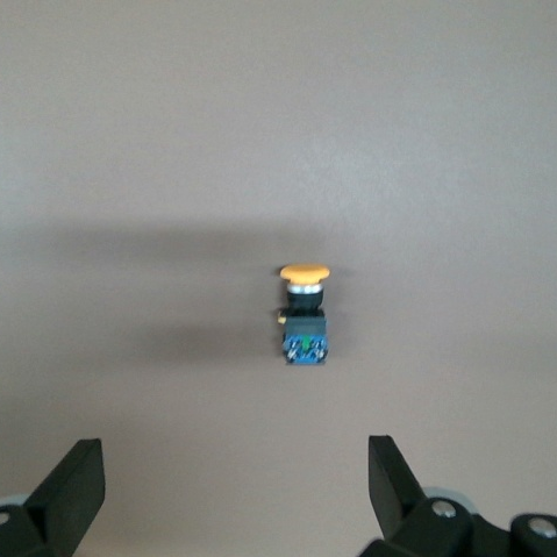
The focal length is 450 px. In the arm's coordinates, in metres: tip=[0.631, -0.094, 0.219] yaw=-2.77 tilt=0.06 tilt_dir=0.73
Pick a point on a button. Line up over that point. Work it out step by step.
Button: at (304, 314)
Where the gripper would land: (264, 314)
Error right in the image ≈ 0.034 m
Error up in the image ≈ 0.004 m
Image right, in the arm's axes = (cos(yaw), sin(yaw)) = (cos(-2.77), sin(-2.77)) = (-0.932, -0.363)
Image up, in the arm's axes = (-sin(yaw), cos(yaw)) = (0.363, -0.932)
Move = error right × image right + error up × image up = 0.034 × (-0.932, -0.363) + 0.004 × (0.363, -0.932) = (-0.030, -0.016) m
New position = tip + move = (0.631, -0.094) + (-0.030, -0.016) = (0.601, -0.110) m
Length of the move = √((-0.030)² + (-0.016)²) = 0.034 m
Already lined up (within 0.02 m)? 0.034 ≥ 0.02, so no
